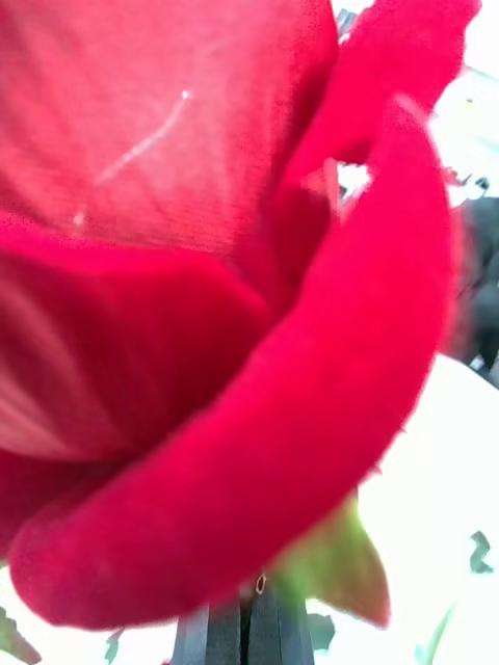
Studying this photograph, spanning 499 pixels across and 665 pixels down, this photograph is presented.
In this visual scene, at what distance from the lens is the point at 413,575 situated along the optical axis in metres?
0.507

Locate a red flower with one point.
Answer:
(209,312)

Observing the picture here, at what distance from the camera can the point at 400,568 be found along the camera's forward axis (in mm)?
507
